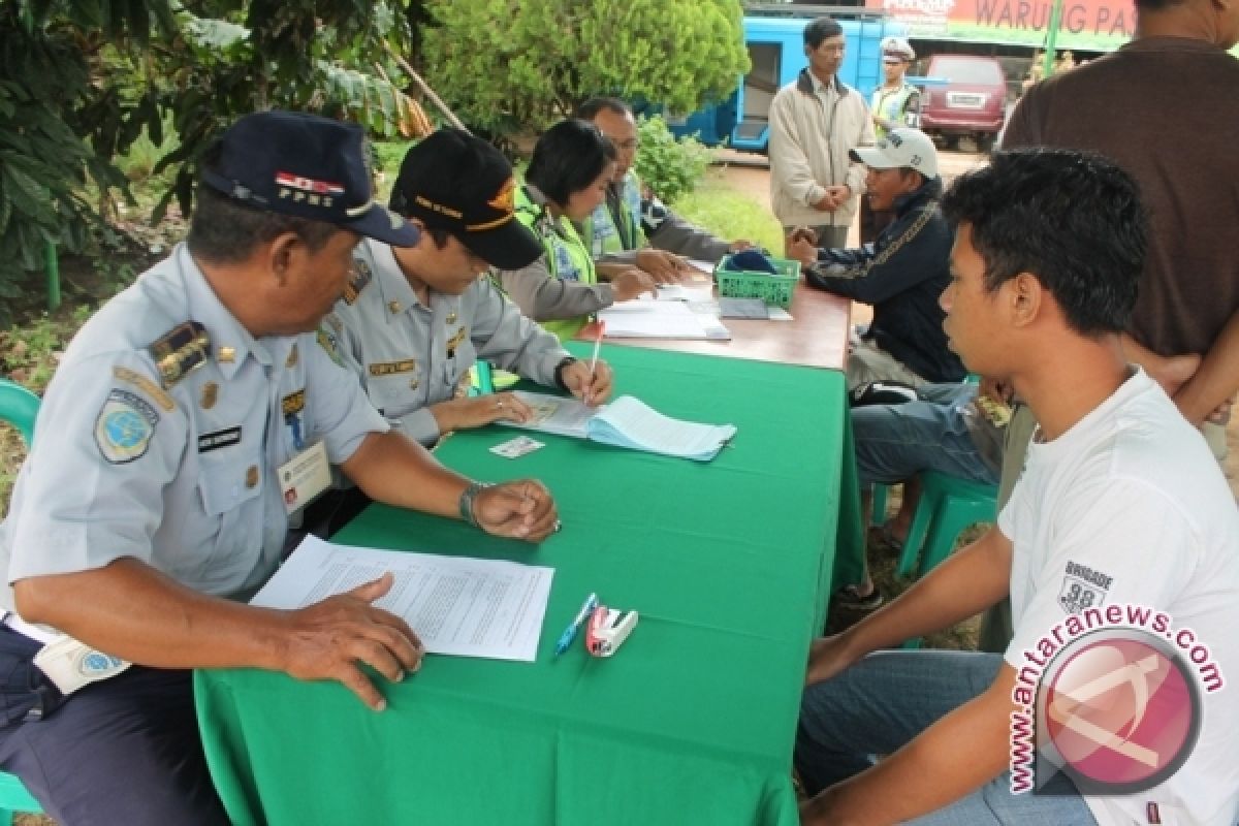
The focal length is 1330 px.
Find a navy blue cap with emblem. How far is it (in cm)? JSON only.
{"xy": [304, 173], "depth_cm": 139.1}
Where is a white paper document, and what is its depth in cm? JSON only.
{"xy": [426, 596], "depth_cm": 140.5}
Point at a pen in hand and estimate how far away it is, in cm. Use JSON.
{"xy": [595, 359], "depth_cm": 195.4}
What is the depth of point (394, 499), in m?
1.59
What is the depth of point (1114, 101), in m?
1.69
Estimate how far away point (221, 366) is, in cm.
144.1
